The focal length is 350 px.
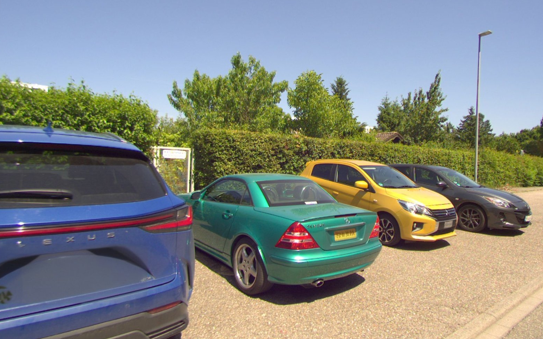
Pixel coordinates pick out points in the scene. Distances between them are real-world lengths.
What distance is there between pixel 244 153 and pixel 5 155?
810cm

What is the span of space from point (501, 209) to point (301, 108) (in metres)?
8.57

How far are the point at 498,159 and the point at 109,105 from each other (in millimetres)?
23633

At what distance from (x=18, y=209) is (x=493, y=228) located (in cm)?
866

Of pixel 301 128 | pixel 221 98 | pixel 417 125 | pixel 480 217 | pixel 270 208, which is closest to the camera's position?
pixel 270 208

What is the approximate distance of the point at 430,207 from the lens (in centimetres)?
598

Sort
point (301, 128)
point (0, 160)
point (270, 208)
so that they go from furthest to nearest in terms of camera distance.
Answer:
point (301, 128) → point (270, 208) → point (0, 160)

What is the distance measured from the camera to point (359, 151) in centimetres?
1334

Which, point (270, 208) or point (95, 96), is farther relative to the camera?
point (95, 96)

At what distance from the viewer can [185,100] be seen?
13.6 metres

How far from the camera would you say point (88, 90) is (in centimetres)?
731

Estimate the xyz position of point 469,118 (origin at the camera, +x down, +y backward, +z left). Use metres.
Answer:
(-9.01, -61.47, -36.24)

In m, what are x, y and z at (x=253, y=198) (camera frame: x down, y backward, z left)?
(0.34, -4.18, 0.21)

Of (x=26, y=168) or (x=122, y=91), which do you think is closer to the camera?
(x=26, y=168)

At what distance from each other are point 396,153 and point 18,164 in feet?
47.3

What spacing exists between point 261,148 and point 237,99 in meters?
1.86

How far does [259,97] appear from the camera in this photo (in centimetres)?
1074

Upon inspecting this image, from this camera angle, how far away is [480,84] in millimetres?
18157

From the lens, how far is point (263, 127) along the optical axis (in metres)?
12.6

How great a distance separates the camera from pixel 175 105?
45.6 ft

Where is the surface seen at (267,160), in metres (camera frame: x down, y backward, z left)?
(-0.27, -10.51, 0.11)

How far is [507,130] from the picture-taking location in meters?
30.0

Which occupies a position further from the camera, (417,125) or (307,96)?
(417,125)
